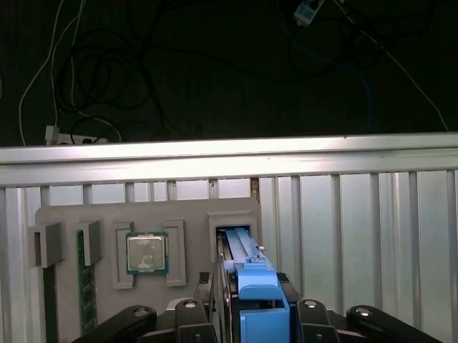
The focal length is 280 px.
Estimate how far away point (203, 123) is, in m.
1.100
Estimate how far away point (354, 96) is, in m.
1.134
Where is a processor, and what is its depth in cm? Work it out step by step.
Pixel: (147, 253)
Endpoints: (126, 252), (167, 252)
Size in the image = 167 - 126 = 41 px
True size: about 3.6 cm
Depth = focal length * true size / size in the image = 280 * 3.6 / 41 = 24.6 cm
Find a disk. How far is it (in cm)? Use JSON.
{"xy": [247, 274], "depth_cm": 12.1}
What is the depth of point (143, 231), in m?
0.255
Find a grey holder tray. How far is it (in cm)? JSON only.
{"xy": [194, 215], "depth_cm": 26.2}
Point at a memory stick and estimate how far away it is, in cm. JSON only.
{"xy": [86, 286], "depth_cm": 24.1}
